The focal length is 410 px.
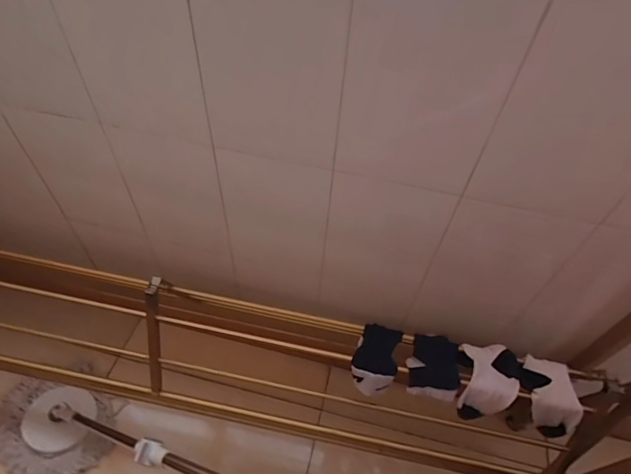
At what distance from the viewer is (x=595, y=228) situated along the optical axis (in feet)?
2.032

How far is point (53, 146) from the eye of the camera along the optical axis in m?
0.754

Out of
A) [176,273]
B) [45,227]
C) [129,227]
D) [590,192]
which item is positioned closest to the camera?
[590,192]

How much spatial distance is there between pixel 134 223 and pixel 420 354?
25.71 inches

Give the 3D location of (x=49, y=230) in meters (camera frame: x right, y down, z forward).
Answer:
(-0.723, -0.017, 1.121)

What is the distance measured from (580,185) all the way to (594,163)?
3.9 centimetres

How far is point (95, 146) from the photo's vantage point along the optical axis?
2.426 ft

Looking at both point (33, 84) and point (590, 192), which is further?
point (33, 84)

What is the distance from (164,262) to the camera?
988 mm

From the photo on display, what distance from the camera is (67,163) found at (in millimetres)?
786

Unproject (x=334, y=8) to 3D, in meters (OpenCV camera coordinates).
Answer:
(0.022, -0.268, 0.485)

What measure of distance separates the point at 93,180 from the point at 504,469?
97.7 centimetres

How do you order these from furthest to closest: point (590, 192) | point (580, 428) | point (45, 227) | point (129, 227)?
point (45, 227) → point (129, 227) → point (580, 428) → point (590, 192)

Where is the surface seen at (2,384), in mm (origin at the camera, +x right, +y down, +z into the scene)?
(-819, 386, 1082)

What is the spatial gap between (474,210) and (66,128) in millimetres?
698

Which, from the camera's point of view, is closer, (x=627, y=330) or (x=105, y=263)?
(x=627, y=330)

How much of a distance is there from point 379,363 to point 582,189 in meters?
0.416

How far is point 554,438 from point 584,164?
0.516 meters

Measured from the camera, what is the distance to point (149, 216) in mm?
874

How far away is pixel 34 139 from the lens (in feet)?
2.453

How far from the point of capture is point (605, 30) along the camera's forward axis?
413mm

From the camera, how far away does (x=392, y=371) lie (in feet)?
2.365

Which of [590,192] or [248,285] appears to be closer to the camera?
[590,192]
